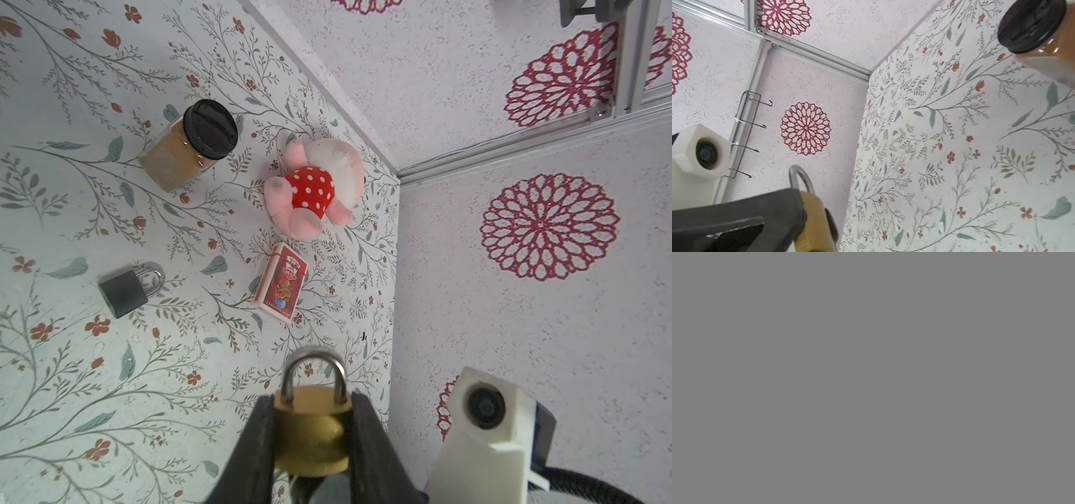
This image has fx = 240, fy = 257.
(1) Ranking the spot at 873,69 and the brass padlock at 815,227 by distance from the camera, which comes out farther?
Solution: The spot at 873,69
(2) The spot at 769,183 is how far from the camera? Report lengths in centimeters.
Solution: 68.4 cm
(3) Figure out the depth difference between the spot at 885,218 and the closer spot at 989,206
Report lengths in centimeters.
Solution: 18.9 cm
